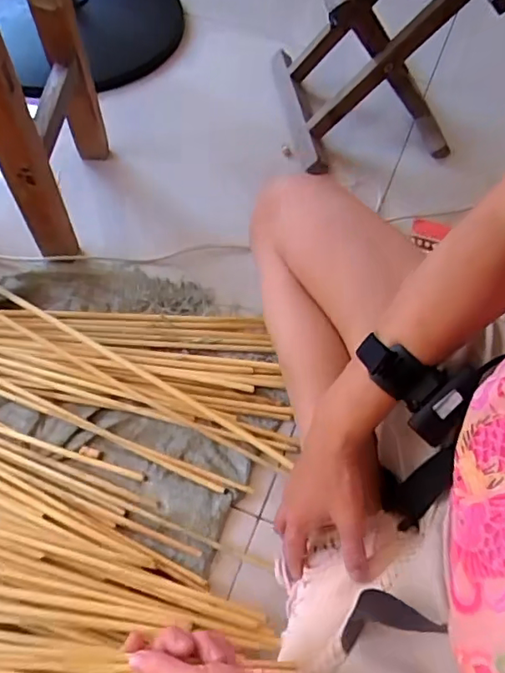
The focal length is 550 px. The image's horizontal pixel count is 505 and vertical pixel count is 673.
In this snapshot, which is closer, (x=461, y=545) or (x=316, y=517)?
(x=461, y=545)

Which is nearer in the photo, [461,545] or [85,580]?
[461,545]

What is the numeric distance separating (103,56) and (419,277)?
0.93 metres

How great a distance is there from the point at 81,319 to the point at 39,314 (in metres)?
0.05

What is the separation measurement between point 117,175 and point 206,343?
0.35m

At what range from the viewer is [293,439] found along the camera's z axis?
2.009ft

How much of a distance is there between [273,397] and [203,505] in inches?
5.77

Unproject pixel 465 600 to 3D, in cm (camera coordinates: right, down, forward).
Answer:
(12.8, 15.9, 32.6)

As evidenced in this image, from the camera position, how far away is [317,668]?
1.380 ft

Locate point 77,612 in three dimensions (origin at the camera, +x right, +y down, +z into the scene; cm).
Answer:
(-15.5, 24.5, 48.9)

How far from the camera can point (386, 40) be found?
78.4 cm

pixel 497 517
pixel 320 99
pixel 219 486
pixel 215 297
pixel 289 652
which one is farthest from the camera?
pixel 320 99

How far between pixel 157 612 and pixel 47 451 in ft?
0.69

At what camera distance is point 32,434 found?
60.9 centimetres

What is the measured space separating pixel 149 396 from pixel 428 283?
0.34 metres

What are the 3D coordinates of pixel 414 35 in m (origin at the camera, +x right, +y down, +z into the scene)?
(0.221, -0.411, 0.742)

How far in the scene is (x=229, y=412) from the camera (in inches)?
24.60

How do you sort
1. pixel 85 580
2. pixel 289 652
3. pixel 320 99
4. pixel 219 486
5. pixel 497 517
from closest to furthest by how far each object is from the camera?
pixel 497 517
pixel 289 652
pixel 85 580
pixel 219 486
pixel 320 99

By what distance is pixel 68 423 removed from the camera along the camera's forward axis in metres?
0.60

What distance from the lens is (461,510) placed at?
0.36m

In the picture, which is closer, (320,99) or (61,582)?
(61,582)

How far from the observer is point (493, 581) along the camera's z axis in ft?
1.05

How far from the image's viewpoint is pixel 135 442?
60.2 centimetres
